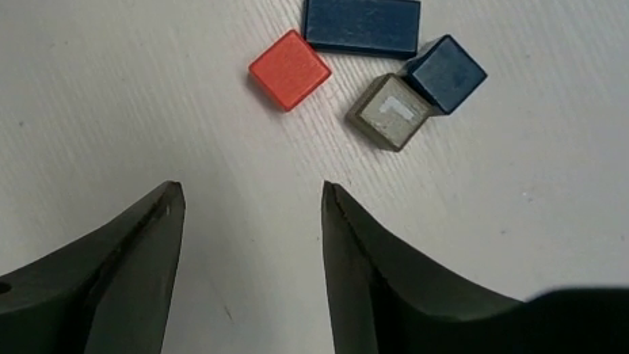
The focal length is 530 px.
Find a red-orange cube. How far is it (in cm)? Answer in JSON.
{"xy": [289, 71], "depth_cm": 25.8}
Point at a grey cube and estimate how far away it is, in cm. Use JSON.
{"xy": [391, 111], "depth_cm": 26.1}
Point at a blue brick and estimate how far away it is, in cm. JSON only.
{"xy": [362, 23], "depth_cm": 27.4}
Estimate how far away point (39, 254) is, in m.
0.286
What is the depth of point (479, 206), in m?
0.293
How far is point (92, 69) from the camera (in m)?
0.284
